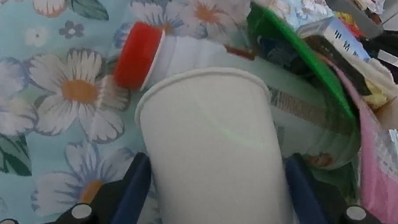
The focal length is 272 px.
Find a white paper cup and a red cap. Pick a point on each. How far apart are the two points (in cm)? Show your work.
White paper cup: pixel (215, 159), depth: about 10.1 cm
Red cap: pixel (140, 55), depth: about 14.3 cm
Difference in the image plane: about 6.0 cm
Depth difference = 14.3 - 10.1 = 4.2 cm
Distance = sqrt(difference in the image plane^2 + depth difference^2) = sqrt(6.0^2 + 4.2^2) = 7.3 cm
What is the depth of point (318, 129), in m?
0.177
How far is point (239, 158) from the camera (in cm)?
10.2
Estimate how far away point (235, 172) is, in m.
0.100
